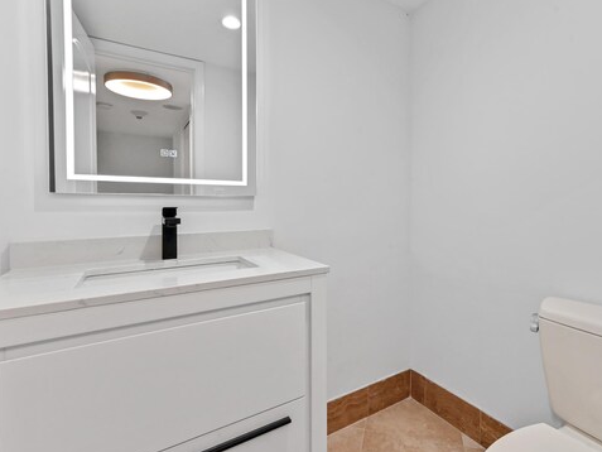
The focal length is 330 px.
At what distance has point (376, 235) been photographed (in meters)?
1.72

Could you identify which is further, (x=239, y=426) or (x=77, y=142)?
(x=77, y=142)

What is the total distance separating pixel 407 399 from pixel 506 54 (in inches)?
70.4

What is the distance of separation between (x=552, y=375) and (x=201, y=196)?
4.48 feet

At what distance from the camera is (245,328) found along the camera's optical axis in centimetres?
93

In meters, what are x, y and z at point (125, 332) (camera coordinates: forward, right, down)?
(0.81, -0.39, 0.24)

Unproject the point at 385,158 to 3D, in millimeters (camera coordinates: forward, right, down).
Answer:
(1722, 457, -363)

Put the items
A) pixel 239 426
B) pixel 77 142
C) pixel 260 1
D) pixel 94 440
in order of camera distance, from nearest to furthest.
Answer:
pixel 94 440
pixel 239 426
pixel 77 142
pixel 260 1

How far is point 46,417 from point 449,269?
1.52 m

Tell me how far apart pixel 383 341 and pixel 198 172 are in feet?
4.11

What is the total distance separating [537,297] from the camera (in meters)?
1.22

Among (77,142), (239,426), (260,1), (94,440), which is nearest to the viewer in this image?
(94,440)

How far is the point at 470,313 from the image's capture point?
1.50m

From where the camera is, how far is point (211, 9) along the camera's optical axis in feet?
4.26

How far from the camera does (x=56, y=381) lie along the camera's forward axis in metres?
0.76

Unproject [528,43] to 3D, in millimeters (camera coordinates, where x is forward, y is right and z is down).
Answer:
(1197, 902, -724)

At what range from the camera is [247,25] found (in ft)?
4.40

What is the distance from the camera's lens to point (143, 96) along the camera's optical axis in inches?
47.9

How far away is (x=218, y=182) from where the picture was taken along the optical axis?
4.39ft

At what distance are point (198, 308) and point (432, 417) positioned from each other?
144 cm

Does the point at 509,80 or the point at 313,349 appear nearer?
the point at 313,349

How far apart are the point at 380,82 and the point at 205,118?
0.93 m

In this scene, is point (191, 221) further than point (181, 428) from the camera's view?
Yes
